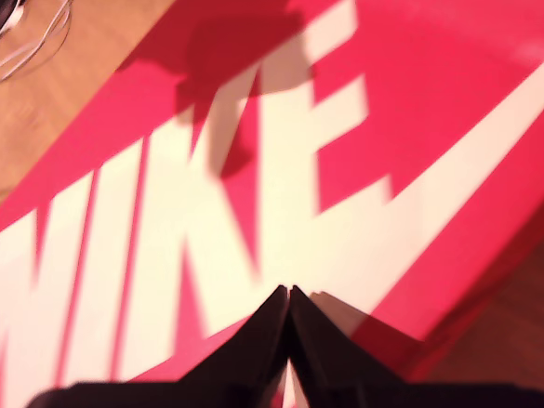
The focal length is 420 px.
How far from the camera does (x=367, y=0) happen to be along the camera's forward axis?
7.20 inches

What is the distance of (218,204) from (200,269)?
1.16 inches

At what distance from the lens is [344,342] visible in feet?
0.31

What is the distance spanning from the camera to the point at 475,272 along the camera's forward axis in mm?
127

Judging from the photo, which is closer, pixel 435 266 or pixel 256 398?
pixel 256 398

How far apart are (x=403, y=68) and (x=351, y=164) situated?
0.04 meters

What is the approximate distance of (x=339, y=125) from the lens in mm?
169

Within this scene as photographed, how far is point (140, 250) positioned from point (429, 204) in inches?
5.20

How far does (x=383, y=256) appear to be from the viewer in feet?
0.47

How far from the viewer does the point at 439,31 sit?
0.16 metres

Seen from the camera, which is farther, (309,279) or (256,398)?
(309,279)

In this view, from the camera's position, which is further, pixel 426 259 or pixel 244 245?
pixel 244 245

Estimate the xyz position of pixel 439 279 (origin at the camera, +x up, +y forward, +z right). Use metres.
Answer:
(-0.024, 0.131, 0.052)

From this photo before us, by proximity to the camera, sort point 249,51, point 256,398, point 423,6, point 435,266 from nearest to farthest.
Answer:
point 256,398, point 435,266, point 423,6, point 249,51

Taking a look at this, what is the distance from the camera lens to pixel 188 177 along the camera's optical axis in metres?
0.20

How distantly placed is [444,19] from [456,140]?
0.05 meters

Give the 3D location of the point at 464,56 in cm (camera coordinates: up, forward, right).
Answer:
(5.3, 15.2, 6.9)

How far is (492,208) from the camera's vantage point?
0.427ft

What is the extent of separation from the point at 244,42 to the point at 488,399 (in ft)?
0.64

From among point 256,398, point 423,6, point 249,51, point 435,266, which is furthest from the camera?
point 249,51

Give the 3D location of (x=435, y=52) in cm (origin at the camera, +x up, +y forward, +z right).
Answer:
(5.7, 15.8, 6.1)

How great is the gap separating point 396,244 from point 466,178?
3.1 centimetres

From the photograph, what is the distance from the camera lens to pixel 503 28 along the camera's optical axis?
0.15 m
